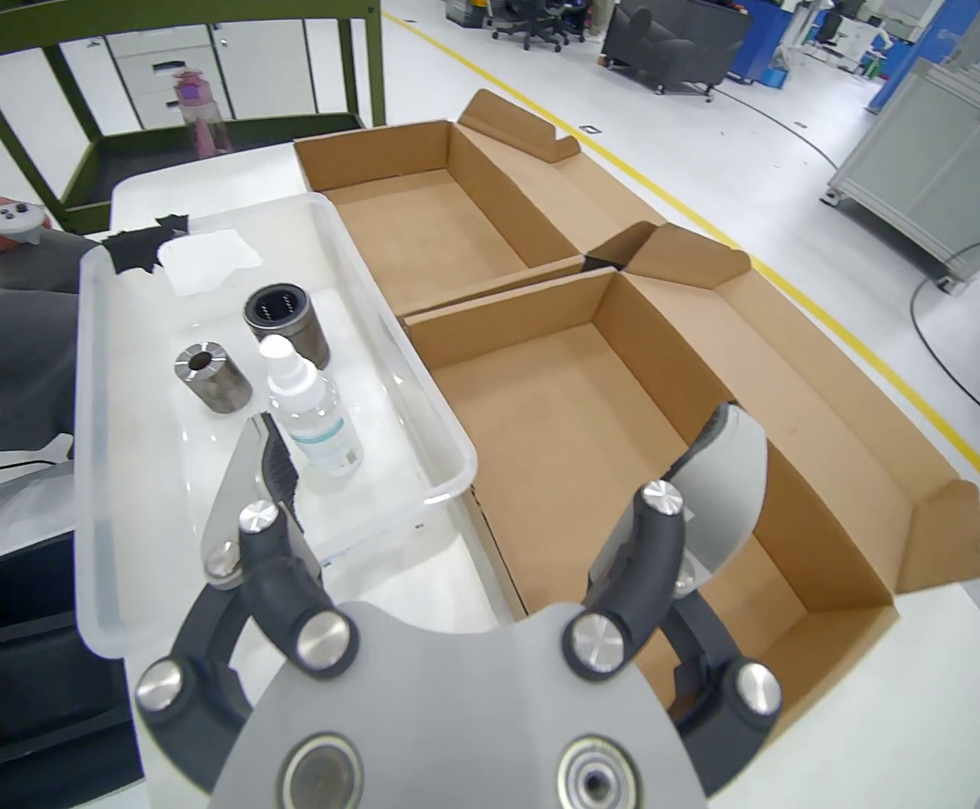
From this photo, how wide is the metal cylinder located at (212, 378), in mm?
38 mm
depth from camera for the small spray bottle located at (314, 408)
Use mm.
213 mm
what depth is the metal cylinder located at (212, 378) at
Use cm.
27.7 cm
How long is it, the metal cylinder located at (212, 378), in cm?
6.2 cm
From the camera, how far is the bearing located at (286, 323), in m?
0.279 m
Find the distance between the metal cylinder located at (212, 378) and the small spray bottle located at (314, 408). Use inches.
5.0 in
